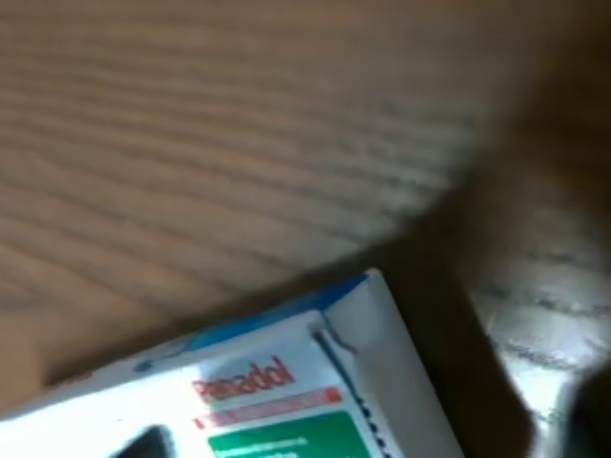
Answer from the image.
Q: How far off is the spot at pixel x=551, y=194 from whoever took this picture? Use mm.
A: About 82 mm.
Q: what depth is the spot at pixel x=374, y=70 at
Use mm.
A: About 91 mm.
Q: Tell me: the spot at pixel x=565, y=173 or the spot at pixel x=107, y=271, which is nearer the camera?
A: The spot at pixel x=565, y=173.
